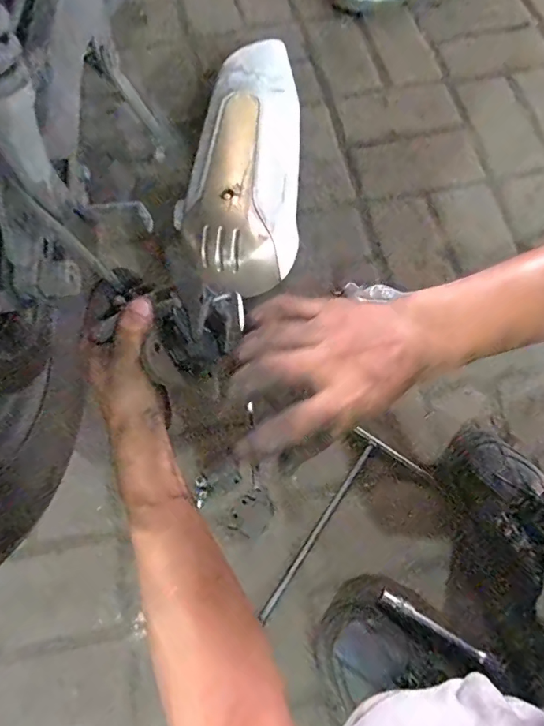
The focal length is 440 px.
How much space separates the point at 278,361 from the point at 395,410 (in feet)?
1.345

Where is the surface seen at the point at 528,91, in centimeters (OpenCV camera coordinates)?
(44.3, -46.7, 76.8)

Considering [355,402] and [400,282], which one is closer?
[355,402]

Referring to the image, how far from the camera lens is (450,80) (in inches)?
31.00

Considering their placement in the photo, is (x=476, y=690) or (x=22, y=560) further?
(x=22, y=560)

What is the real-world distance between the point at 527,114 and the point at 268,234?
0.512 meters

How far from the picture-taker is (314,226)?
715mm

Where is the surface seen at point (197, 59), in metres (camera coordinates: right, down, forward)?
(-0.138, -0.563, 0.826)

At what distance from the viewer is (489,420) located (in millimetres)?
596

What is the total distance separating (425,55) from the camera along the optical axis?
32.07 inches

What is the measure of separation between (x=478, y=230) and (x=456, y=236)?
0.125ft

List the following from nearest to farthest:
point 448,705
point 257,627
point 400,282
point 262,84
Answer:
1. point 448,705
2. point 257,627
3. point 400,282
4. point 262,84

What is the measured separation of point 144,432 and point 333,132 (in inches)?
26.65

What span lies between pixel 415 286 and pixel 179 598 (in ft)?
1.760

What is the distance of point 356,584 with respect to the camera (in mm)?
526

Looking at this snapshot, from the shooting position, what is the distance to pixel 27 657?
0.519 meters

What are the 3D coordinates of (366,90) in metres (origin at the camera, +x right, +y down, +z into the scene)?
(0.169, -0.487, 0.796)

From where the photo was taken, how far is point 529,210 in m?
0.709

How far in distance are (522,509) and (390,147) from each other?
584 millimetres

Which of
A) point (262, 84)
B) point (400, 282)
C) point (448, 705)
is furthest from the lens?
point (262, 84)

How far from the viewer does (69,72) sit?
0.422m

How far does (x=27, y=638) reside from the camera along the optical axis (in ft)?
1.717

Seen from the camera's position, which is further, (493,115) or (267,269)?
(493,115)
